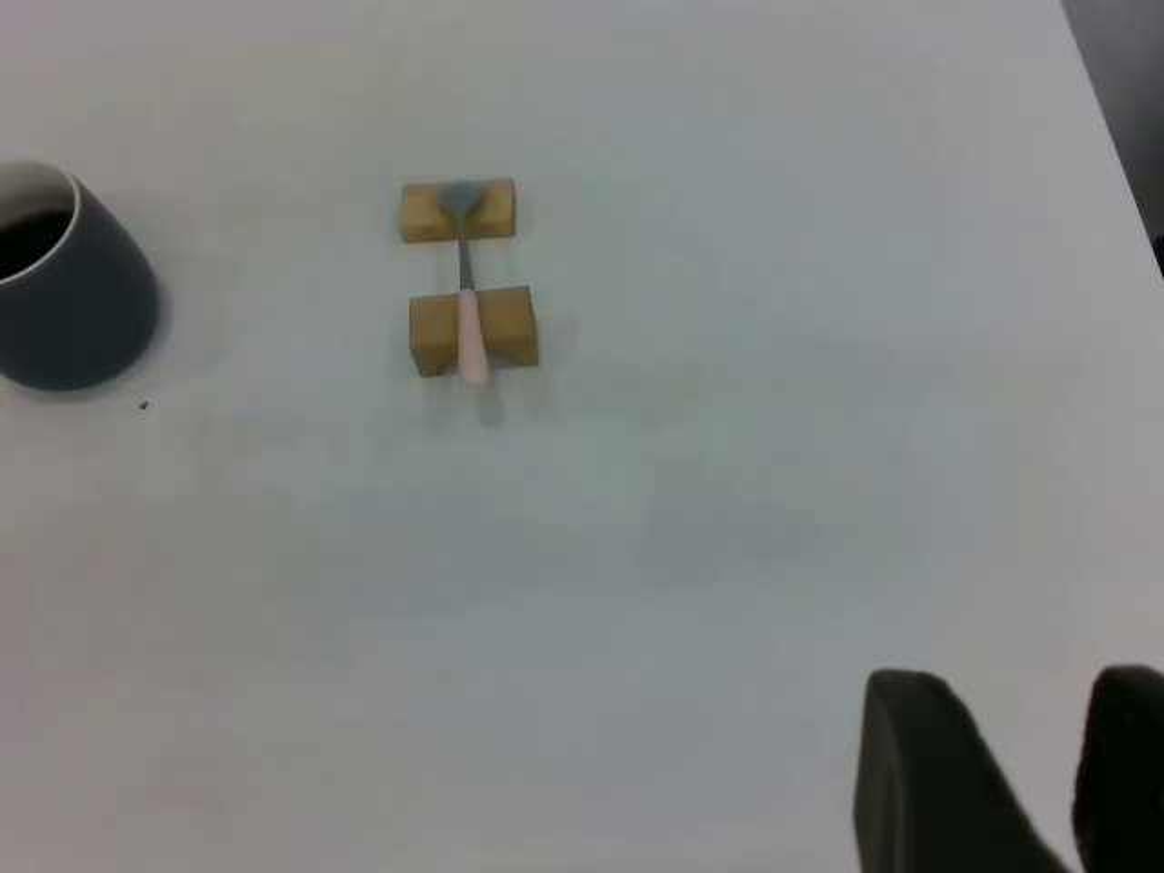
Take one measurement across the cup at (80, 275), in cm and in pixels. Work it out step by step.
Physical size ≈ 10.5 cm
Opposite edges: (80, 182), (80, 388)
Size in pixels = 388 - 182 = 206 px
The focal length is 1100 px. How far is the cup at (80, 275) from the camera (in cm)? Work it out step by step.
Depth = focal length · physical size / size in pixels = 1100 · 10.5 / 206 = 56.1 cm
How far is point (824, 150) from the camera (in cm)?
64.0
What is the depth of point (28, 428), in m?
0.569
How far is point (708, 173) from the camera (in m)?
0.635
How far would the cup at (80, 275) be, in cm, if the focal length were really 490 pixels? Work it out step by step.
Depth = focal length · physical size / size in pixels = 490 · 10.5 / 206 = 25.0 cm
